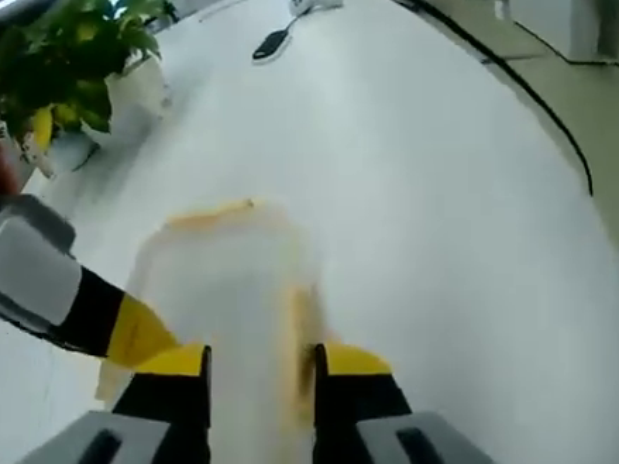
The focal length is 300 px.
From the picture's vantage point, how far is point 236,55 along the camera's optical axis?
0.51 meters

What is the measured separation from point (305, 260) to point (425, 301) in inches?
3.65

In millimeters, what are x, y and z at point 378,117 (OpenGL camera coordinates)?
(73, 114, -283)

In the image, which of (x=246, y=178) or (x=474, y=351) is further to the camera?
(x=246, y=178)

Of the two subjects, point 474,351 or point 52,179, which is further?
point 52,179

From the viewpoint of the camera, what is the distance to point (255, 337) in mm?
199

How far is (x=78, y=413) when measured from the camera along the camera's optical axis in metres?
0.19

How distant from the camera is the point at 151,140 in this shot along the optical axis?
418 mm

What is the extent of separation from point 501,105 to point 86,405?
511 millimetres

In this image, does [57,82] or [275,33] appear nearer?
[57,82]

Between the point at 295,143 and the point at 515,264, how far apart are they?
235 millimetres

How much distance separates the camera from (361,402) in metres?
0.08

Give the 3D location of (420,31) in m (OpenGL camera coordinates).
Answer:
(0.189, 0.304, -0.368)

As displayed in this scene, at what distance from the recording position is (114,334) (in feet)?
0.27

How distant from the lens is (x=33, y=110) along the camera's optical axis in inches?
9.91

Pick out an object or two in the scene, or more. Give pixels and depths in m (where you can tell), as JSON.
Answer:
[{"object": "green potted plant", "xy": [78, 71], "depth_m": 0.279}, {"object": "round white table", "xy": [451, 226], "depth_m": 0.200}, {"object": "clear rectangular plastic food container", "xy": [226, 325]}, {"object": "yellow latch", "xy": [213, 215]}]

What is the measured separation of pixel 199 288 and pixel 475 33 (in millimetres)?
2787

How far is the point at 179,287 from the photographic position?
242mm
